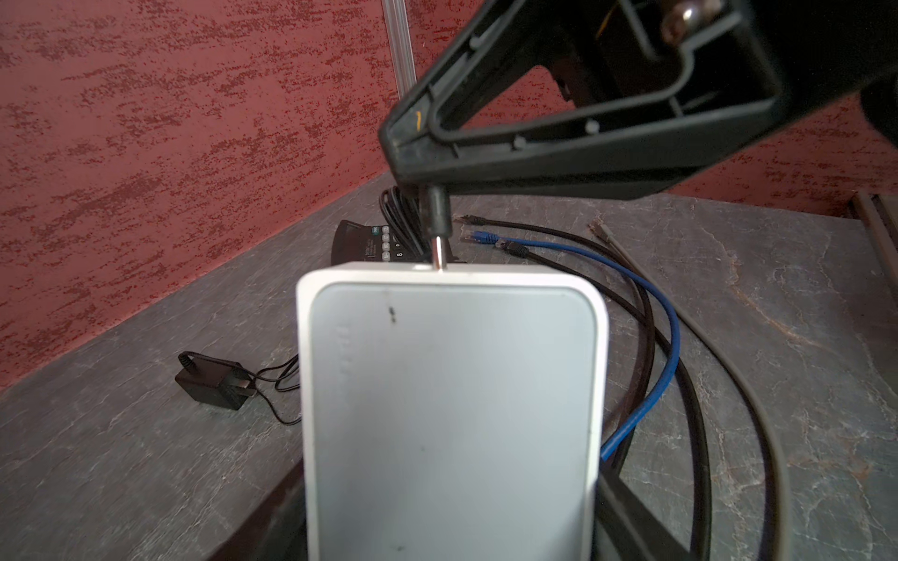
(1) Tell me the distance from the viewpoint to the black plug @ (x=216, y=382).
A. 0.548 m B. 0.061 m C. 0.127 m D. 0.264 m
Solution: D.
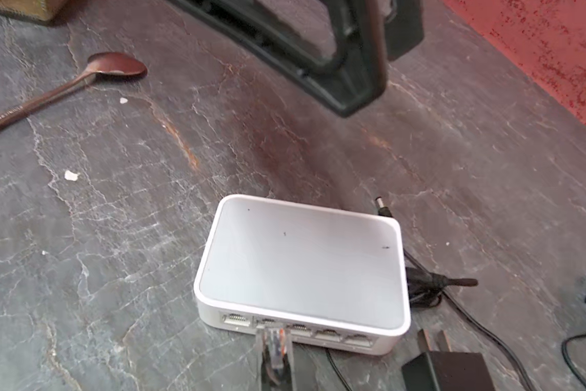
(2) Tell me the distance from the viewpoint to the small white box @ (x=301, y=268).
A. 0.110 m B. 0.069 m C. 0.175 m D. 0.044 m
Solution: C.
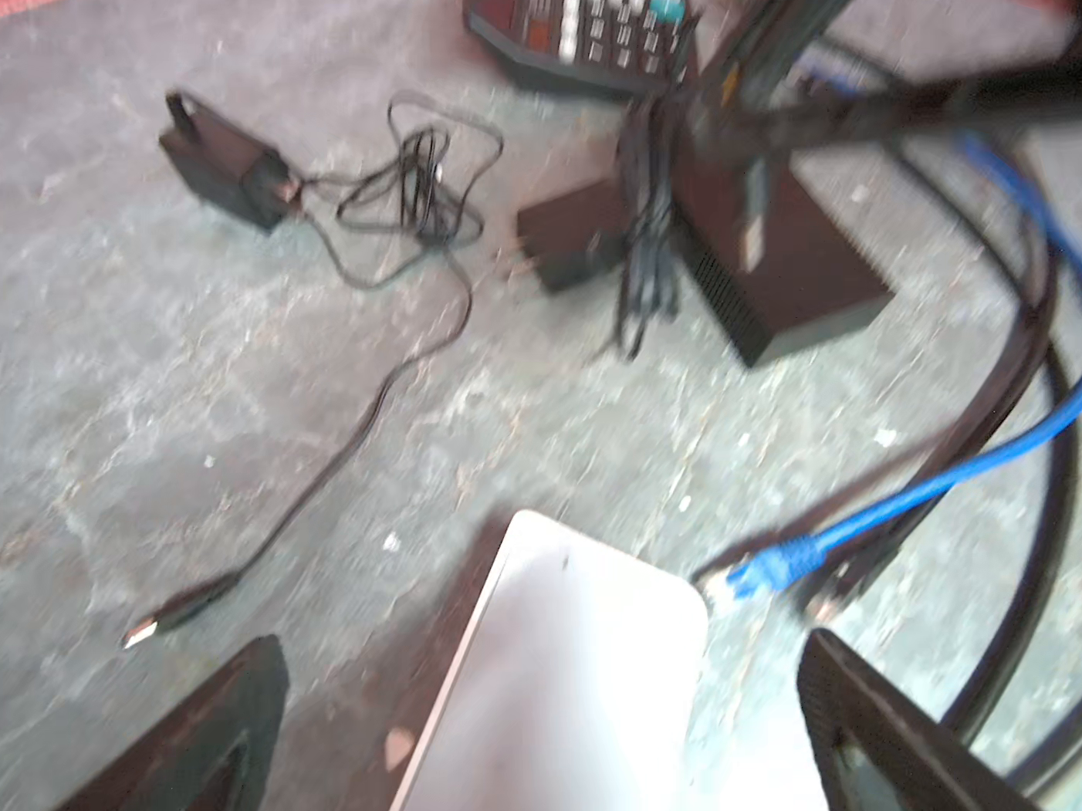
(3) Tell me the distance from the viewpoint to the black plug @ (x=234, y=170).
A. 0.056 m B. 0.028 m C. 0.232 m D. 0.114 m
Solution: C.
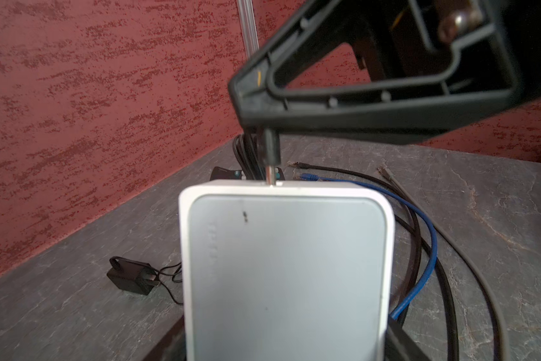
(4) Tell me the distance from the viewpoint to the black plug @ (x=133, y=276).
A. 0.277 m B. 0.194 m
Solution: A.
